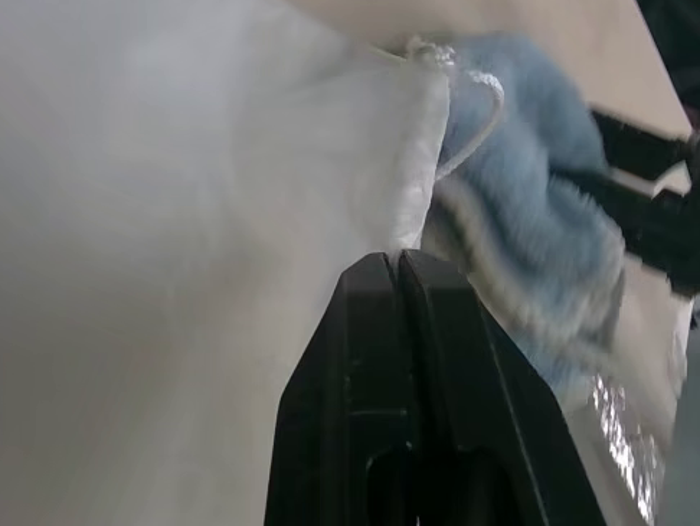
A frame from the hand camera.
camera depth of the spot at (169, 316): 12 cm.
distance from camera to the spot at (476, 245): 19 cm.
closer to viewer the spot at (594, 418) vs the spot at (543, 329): The spot at (543, 329).
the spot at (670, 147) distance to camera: 25 cm.
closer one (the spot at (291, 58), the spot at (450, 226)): The spot at (291, 58).
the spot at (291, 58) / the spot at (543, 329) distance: 12 cm.
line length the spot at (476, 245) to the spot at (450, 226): 1 cm.
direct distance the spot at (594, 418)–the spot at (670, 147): 12 cm.
